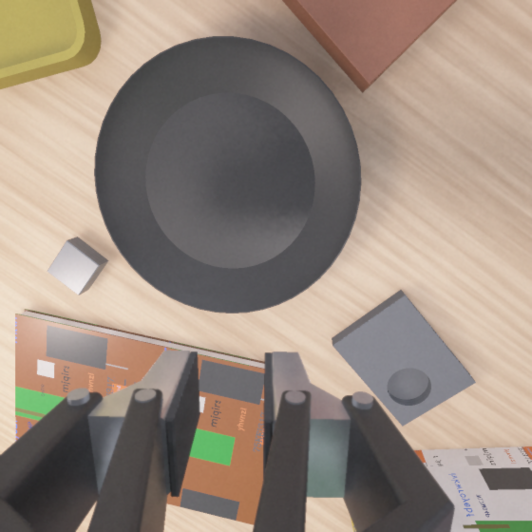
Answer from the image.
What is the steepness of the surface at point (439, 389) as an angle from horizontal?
0°
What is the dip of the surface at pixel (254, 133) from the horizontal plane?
0°
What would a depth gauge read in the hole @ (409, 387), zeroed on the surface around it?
9 millimetres
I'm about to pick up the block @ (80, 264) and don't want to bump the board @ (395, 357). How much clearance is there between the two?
201 millimetres
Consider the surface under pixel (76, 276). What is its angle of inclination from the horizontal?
0°
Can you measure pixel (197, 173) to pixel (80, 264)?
123 millimetres
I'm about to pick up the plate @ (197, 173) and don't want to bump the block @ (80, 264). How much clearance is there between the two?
29 millimetres
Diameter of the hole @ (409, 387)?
35 millimetres
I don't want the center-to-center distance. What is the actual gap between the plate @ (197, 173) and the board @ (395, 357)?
54 millimetres
